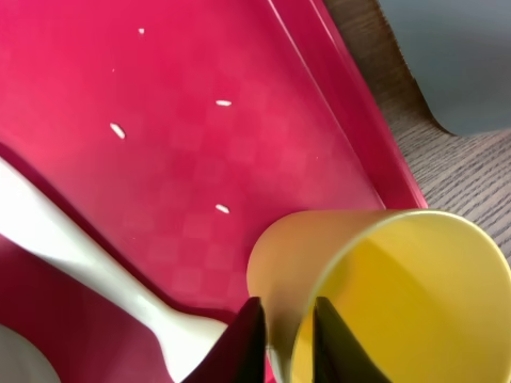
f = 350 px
| offset from gripper axis to the red tray at (x=69, y=66) | 86 millimeters left, 57 millimeters up |
| the yellow cup at (x=409, y=269) left or right of hand | right |
| the red tray at (x=69, y=66) forward distance from tips along the gripper's axis | 71 millimeters |
